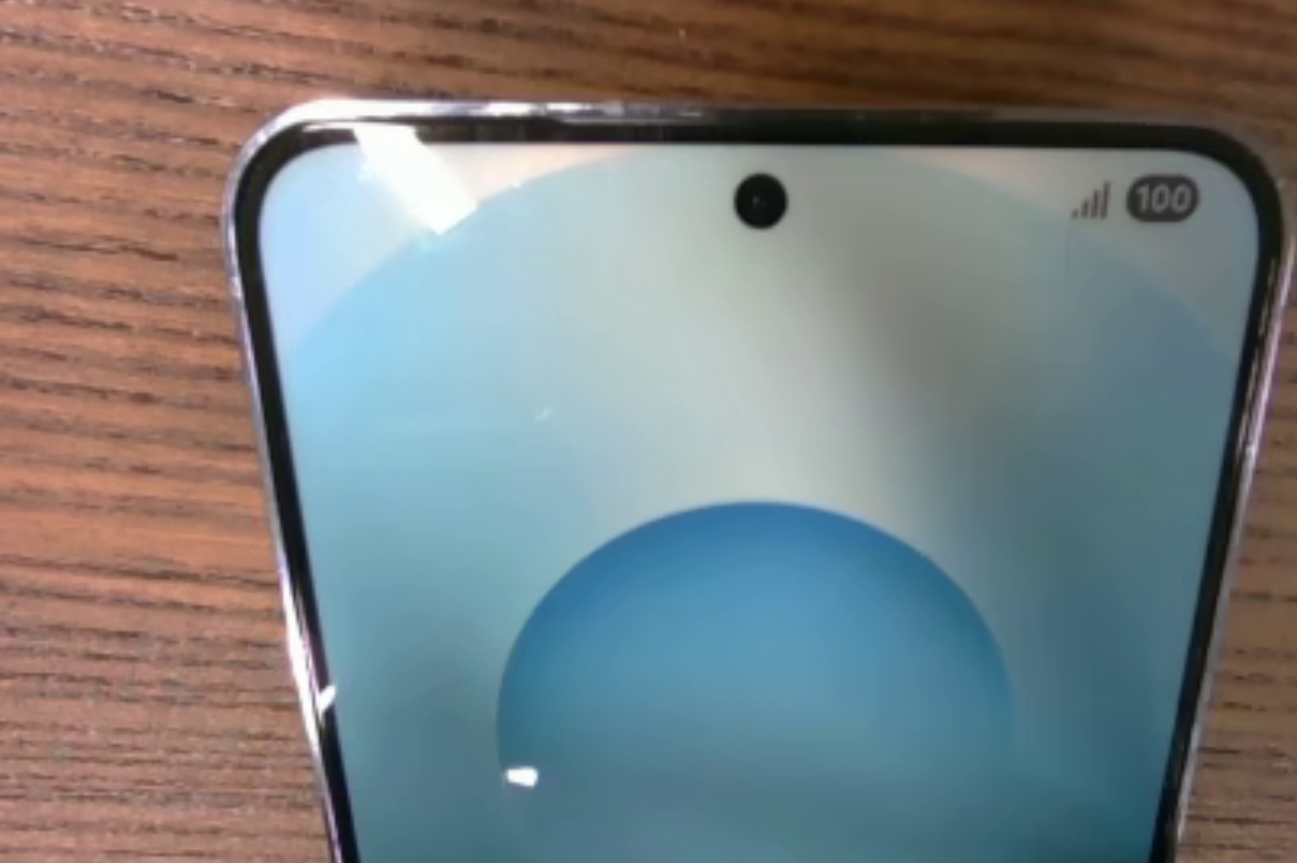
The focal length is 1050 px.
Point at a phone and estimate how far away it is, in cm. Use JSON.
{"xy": [761, 394], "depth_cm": 7.5}
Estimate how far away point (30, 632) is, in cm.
9.0
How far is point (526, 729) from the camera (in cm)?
8.4
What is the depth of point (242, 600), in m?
0.09
